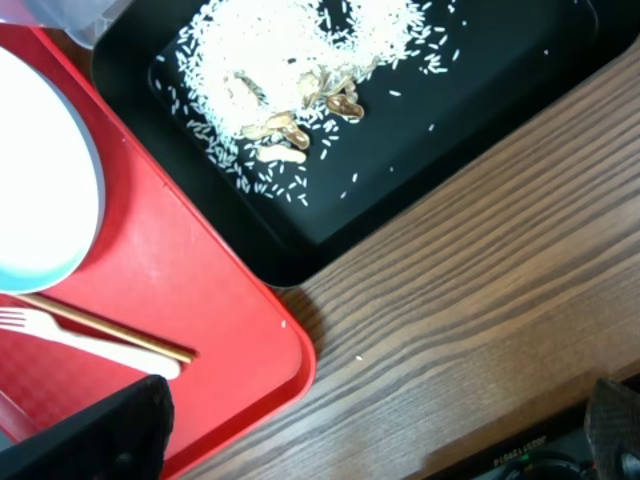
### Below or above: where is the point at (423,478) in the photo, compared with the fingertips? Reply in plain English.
The point at (423,478) appears below the fingertips in the photo.

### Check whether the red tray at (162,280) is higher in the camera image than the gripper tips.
Yes.

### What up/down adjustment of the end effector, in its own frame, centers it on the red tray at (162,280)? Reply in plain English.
The TCP, moving up or down in the gripper's own frame to center on the red tray at (162,280), needs to go 98 millimetres down.

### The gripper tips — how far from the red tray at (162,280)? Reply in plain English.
The separation between the fingertips and the red tray at (162,280) measures 295 millimetres.

